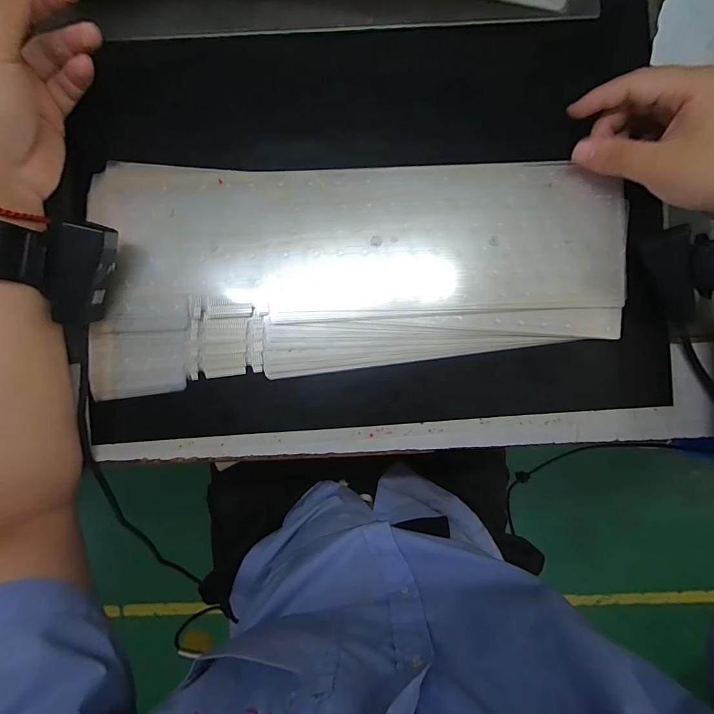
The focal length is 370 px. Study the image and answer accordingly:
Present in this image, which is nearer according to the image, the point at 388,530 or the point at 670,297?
the point at 670,297

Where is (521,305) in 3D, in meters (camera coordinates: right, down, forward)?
(0.130, -0.041, 0.292)

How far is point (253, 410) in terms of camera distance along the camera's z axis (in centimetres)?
29.8

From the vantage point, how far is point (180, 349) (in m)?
0.293

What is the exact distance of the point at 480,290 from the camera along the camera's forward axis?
289 mm

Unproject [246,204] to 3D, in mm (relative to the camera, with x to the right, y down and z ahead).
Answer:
(-86, -119, 288)

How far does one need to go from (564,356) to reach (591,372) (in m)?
0.026

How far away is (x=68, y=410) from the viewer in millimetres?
272

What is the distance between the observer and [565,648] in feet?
0.765

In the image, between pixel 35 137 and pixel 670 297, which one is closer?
pixel 35 137

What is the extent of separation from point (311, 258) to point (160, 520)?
38.4cm

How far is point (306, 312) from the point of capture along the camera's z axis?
0.286 m

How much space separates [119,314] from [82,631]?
0.208m

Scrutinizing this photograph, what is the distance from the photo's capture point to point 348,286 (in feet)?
0.933

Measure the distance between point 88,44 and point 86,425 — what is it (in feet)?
0.887

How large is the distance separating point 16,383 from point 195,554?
1.149 ft

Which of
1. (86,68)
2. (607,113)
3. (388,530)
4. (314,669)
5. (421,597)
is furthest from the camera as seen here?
(388,530)

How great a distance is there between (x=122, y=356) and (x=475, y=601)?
1.153ft

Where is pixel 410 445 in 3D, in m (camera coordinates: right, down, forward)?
(0.044, 0.072, 0.302)

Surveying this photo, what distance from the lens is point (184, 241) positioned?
28.3 cm

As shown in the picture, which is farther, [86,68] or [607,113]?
[607,113]

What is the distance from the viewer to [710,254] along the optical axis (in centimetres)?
26.6

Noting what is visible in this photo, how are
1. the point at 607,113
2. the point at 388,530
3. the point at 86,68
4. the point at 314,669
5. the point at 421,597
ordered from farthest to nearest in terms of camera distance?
the point at 388,530 → the point at 421,597 → the point at 607,113 → the point at 86,68 → the point at 314,669
